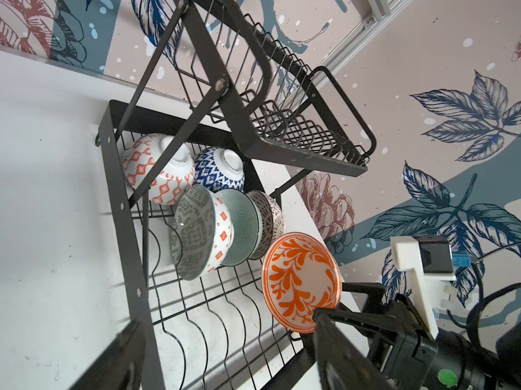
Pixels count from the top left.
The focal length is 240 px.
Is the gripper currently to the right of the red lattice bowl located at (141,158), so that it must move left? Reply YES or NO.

YES

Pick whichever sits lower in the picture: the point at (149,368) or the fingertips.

The point at (149,368) is lower in the picture.

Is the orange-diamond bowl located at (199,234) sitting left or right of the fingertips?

left

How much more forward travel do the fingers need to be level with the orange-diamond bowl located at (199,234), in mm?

That'd be 185 millimetres.

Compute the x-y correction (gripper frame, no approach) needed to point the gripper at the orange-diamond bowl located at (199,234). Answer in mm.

Move 37 millimetres left and 94 millimetres down.

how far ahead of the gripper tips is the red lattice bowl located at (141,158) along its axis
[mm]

I'd say 252 millimetres.

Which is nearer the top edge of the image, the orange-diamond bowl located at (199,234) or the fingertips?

The orange-diamond bowl located at (199,234) is nearer the top of the image than the fingertips.

